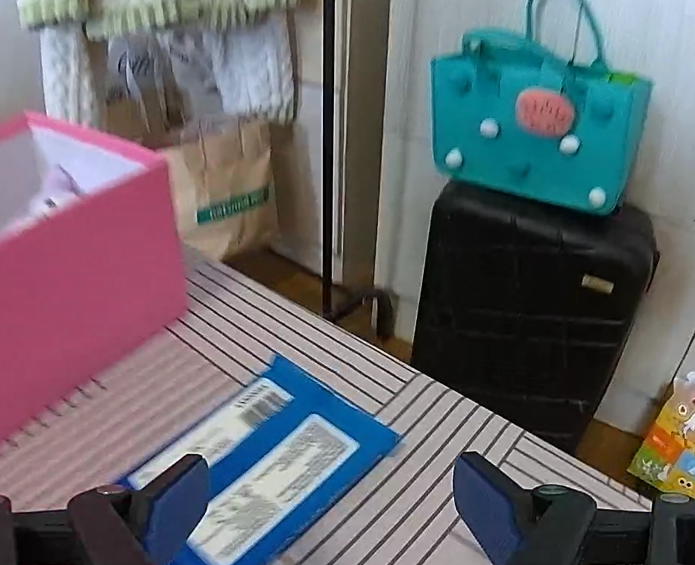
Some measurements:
Depth estimate for the spot at (171, 355), please. Report lengths in mm. Just the number. Answer: 325
What's nearer the camera in this picture, the spot at (604, 27) or the spot at (42, 279)? Answer: spot at (42, 279)
How much distance lies between the spot at (381, 414) and the spot at (479, 393), point to point? Report lengths in mm. Just the number. Answer: 700
Determine the distance from the spot at (171, 355) to the spot at (604, 27). Report lengths in mm. Just the number. Answer: 826
Based on this photo, what's the distance between the spot at (407, 320) and the spot at (42, 279)? Report lengths in mm. Just the number. Answer: 1095
